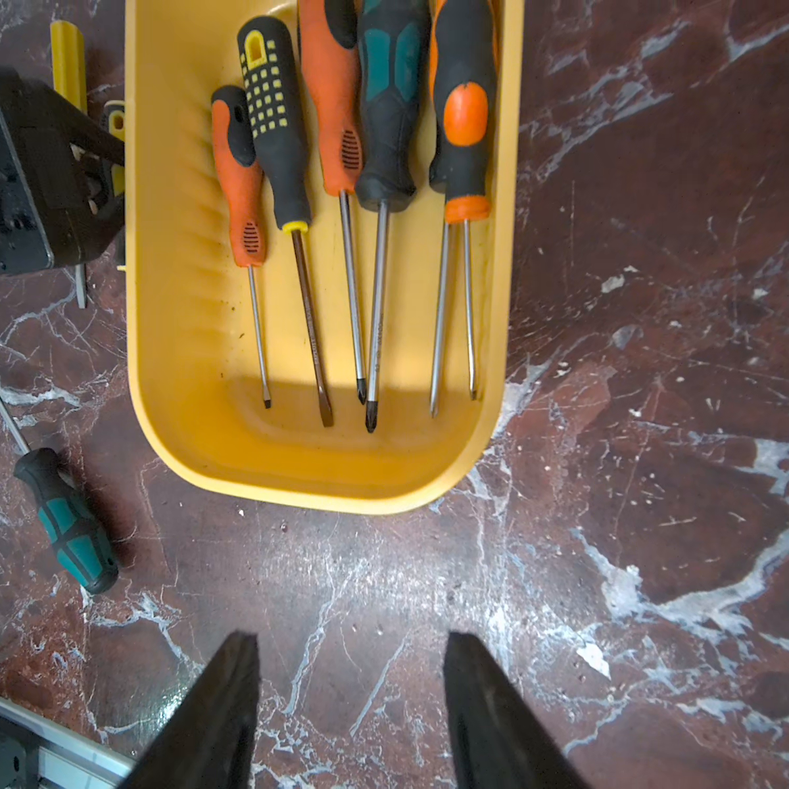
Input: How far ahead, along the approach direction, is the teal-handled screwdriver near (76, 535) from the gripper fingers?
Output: Approximately 15.1 cm.
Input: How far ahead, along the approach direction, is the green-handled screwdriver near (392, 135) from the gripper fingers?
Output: Approximately 16.3 cm.
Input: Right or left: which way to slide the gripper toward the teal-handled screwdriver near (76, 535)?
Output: That's left.
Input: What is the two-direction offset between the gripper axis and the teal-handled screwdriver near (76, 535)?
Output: Move the gripper 17.4 cm to the left and 11.1 cm down.
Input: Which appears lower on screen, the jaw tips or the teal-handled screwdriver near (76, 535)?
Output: In the picture, the jaw tips appear lower than the teal-handled screwdriver near (76, 535).
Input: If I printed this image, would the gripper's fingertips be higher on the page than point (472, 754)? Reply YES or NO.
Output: YES.
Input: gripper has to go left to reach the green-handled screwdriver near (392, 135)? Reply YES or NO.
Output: NO.
